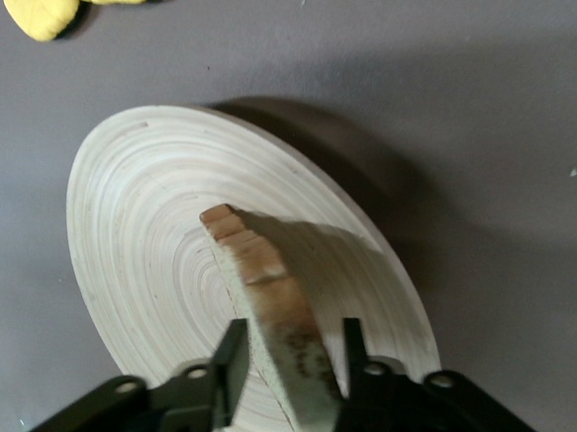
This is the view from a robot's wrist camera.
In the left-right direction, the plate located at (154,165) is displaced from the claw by 9.4 cm to the left.
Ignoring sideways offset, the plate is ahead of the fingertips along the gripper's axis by 9.2 cm.
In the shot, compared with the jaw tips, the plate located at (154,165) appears higher.
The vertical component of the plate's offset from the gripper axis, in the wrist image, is 7.1 cm up.
